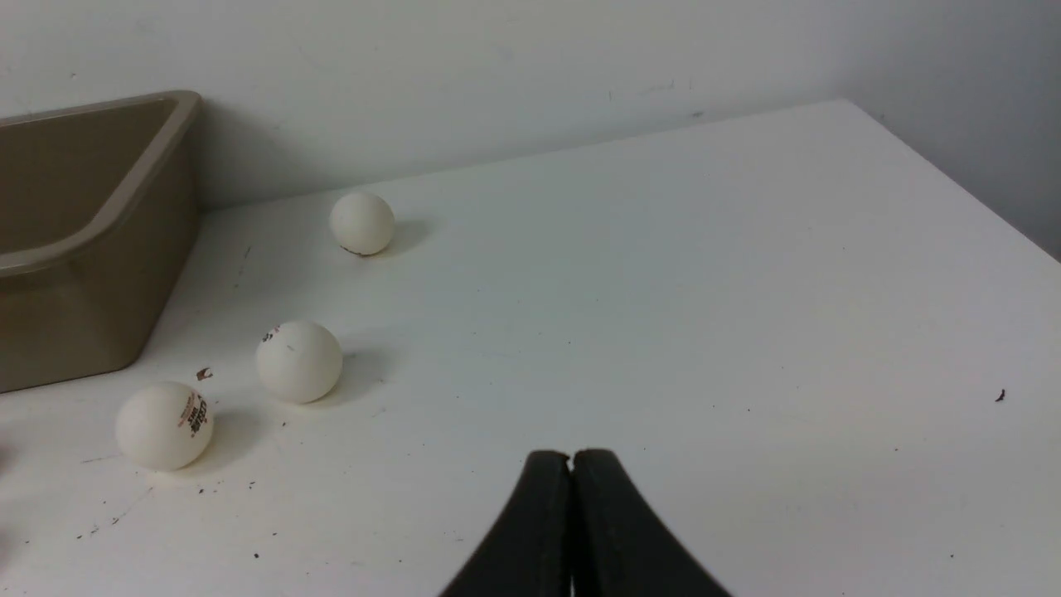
Input: Reading the picture as a north-up map, is the table tennis ball at 163,425 further south than the plain off-white ball at 362,216?
Output: yes
Input: To pass between the plain off-white ball at 362,216 and the table tennis ball at 163,425 without going around either, which side of the plain off-white ball at 362,216 should the fingers skim past, right or left?
Output: left
Input: Should I advise someone starting from the plain off-white ball at 362,216 to search to the left in the image for the table tennis ball at 163,425?
Output: yes
